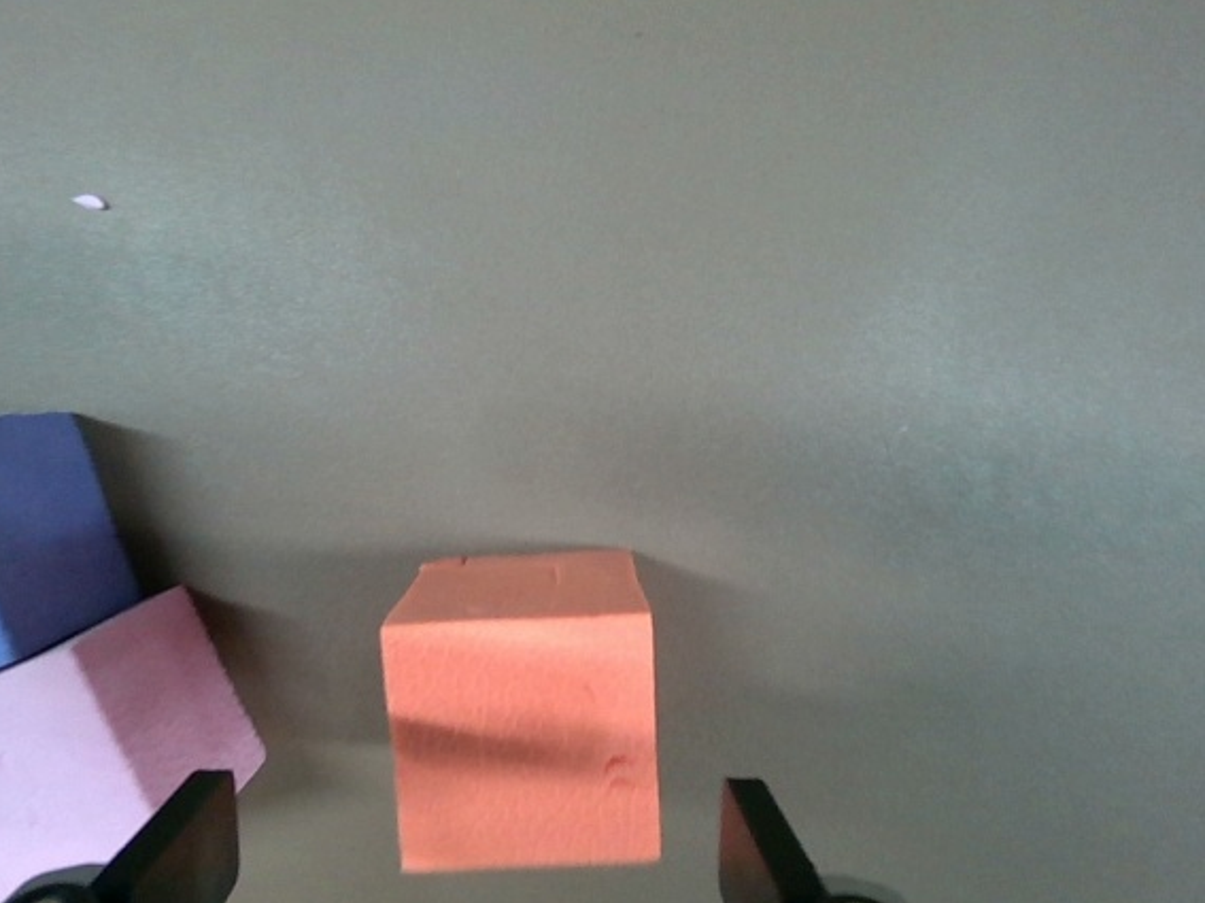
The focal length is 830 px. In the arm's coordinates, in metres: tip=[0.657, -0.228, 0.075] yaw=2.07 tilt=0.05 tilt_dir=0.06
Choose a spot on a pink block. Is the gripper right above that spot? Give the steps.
Pink block: at (30, 770)
Spot straight below the gripper: (487, 771)
Offset right in the image ≈ -0.107 m
Offset up in the image ≈ -0.001 m
Image right, in the arm's axes = (cos(yaw), sin(yaw)) = (cos(2.07), sin(2.07)) = (-0.479, 0.878)
Image up, in the arm's axes = (-sin(yaw), cos(yaw)) = (-0.878, -0.479)
Move = offset right × image right + offset up × image up = -0.107 × (-0.479, 0.878) + (-0.001) × (-0.878, -0.479) = (0.052, -0.093) m
Goal = tip + move = (0.657, -0.228) + (0.052, -0.093) = (0.709, -0.321) m
Length of the move = √(0.052² + (-0.093)²) = 0.107 m
Lined up (within 0.02 m)? 0.107 ≥ 0.02, so no
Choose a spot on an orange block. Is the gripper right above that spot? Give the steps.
Orange block: at (517, 657)
Spot straight below the gripper: (487, 771)
Offset right in the image ≈ 0.008 m
Offset up in the image ≈ 0.027 m
Image right, in the arm's axes = (cos(yaw), sin(yaw)) = (cos(2.07), sin(2.07)) = (-0.479, 0.878)
Image up, in the arm's axes = (-sin(yaw), cos(yaw)) = (-0.878, -0.479)
Move = offset right × image right + offset up × image up = 0.008 × (-0.479, 0.878) + 0.027 × (-0.878, -0.479) = (-0.028, -0.006) m
Goal = tip + move = (0.657, -0.228) + (-0.028, -0.006) = (0.629, -0.234) m
Length of the move = √((-0.028)² + (-0.006)²) = 0.029 m
Lined up (within 0.02 m)? 0.029 ≥ 0.02, so no
